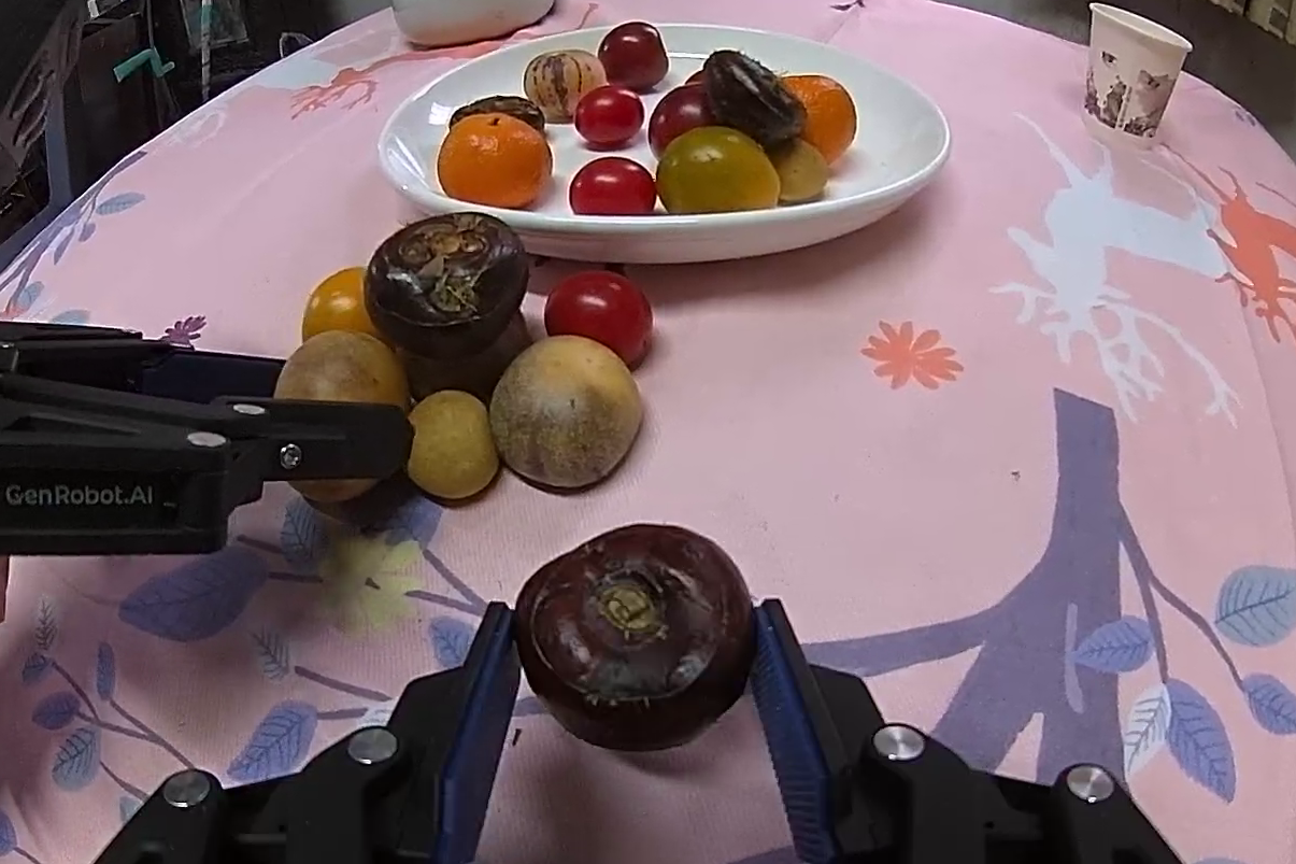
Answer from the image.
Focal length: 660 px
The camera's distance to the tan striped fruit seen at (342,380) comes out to 0.153 meters.
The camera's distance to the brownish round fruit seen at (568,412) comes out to 0.161 meters.
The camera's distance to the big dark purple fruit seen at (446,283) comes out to 0.156 meters.
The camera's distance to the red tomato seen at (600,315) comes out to 0.187 meters.
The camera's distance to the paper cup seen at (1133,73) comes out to 0.266 meters.
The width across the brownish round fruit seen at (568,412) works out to 0.038 meters.
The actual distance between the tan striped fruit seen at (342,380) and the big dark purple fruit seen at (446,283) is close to 0.036 meters.
